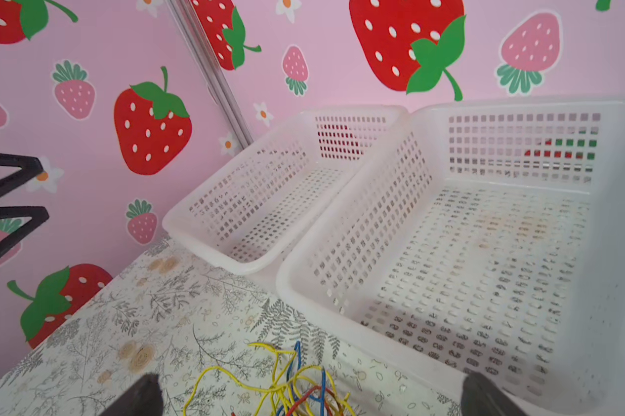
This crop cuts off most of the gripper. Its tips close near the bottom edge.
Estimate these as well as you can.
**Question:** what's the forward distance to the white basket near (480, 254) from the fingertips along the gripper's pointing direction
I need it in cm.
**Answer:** Estimated 25.1 cm.

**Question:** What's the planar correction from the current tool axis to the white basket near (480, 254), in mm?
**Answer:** The gripper should go 197 mm right and 132 mm down.

